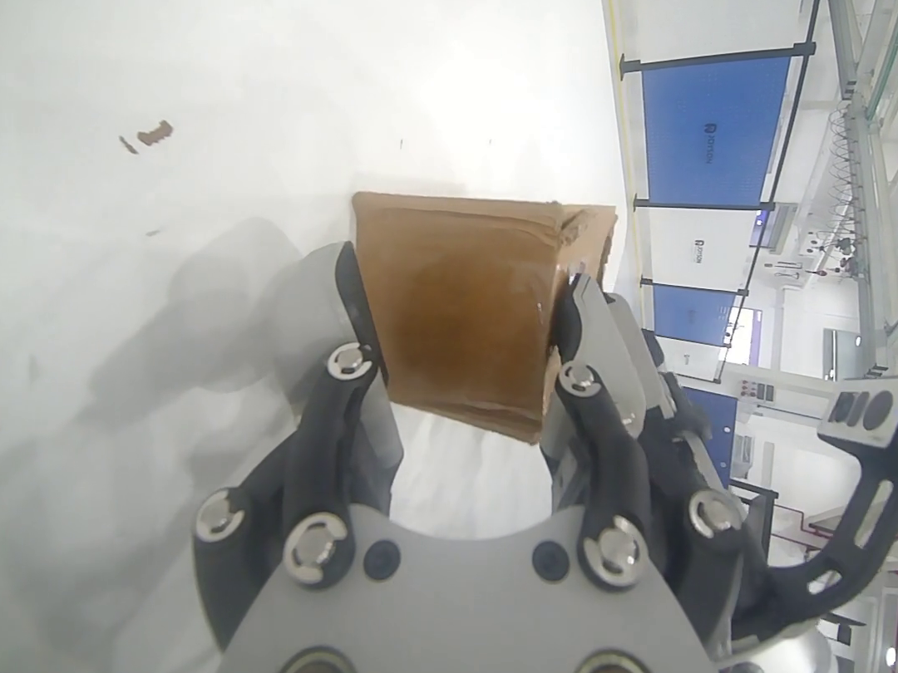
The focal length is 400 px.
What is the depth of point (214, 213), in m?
0.108
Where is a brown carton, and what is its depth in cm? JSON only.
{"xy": [463, 281], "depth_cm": 11.5}
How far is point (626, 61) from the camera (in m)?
2.950
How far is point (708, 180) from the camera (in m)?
3.517
